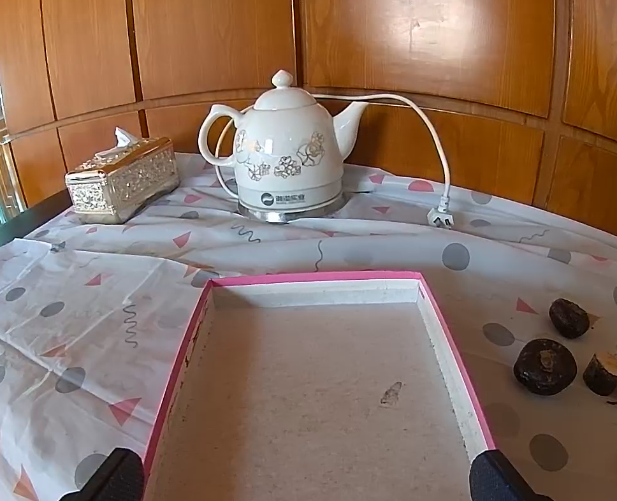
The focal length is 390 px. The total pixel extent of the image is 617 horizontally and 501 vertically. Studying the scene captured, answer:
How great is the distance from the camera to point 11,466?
0.659ft

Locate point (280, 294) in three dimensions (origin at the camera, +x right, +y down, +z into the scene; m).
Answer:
(-0.024, 0.038, 0.335)

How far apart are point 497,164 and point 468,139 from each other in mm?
54

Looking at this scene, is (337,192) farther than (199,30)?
No

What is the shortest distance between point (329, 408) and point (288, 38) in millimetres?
560

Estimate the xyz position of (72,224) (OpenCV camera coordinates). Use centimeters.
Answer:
(-40.4, -6.5, 59.4)

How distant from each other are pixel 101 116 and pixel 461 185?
79.4 centimetres

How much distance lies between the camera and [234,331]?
12.15 inches

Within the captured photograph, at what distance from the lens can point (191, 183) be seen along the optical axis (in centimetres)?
67.7

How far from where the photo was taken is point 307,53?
569mm

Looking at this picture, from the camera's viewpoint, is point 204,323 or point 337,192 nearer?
point 204,323

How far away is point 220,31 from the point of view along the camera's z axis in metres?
0.605

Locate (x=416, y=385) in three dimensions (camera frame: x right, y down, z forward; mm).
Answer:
(75, 90, 249)

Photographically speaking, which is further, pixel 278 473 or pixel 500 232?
pixel 500 232

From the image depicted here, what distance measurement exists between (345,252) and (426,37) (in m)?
0.343

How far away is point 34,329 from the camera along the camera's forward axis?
13.03 inches

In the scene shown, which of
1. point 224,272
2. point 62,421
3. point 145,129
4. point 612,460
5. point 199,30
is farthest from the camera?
point 145,129

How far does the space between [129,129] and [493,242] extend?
764 mm

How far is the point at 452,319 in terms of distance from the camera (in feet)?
1.041

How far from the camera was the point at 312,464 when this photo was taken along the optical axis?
198 mm

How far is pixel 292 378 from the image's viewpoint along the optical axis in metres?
0.260

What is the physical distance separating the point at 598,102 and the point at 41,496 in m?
0.725

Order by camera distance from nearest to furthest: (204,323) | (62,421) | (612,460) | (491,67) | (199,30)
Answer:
(612,460)
(62,421)
(204,323)
(491,67)
(199,30)
